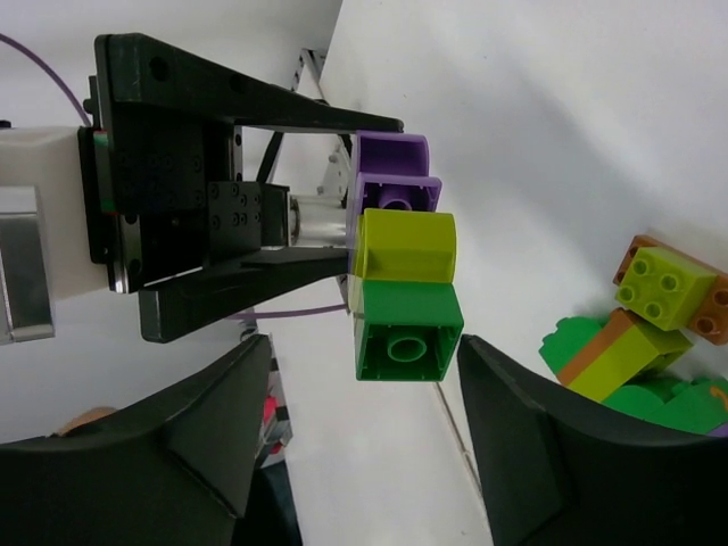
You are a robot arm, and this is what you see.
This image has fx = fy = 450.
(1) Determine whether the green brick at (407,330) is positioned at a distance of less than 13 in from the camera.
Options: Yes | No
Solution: Yes
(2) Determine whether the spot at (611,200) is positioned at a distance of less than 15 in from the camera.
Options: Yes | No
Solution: Yes
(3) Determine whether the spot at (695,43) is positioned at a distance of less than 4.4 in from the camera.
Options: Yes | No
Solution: No
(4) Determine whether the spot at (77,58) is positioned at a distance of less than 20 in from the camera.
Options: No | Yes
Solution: No
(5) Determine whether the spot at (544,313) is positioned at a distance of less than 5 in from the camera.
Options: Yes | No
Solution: No
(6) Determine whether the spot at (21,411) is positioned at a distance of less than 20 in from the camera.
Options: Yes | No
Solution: No
